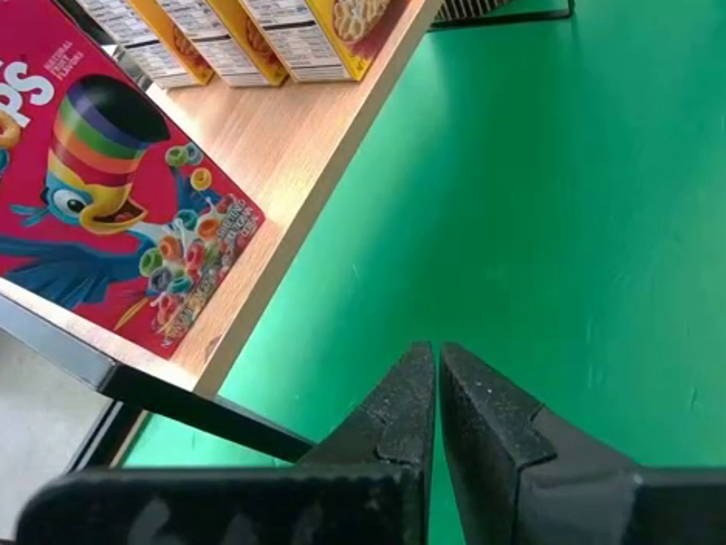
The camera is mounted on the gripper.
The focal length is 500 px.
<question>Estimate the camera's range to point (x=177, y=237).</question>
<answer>~190 millimeters.</answer>
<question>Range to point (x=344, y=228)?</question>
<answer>~408 millimeters.</answer>
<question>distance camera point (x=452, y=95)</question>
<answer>~427 millimeters.</answer>
